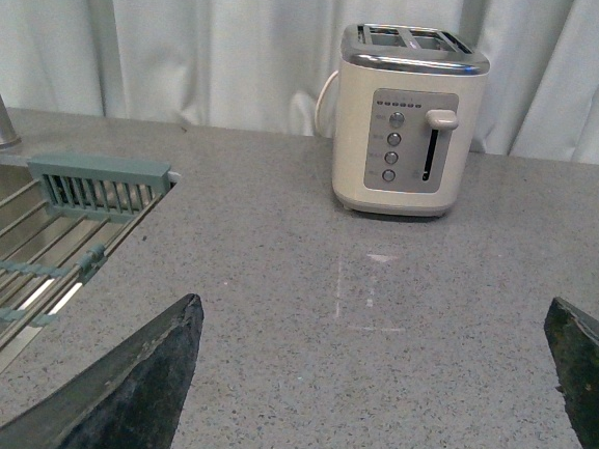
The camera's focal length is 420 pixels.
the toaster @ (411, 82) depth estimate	40 centimetres
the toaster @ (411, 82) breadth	14 centimetres
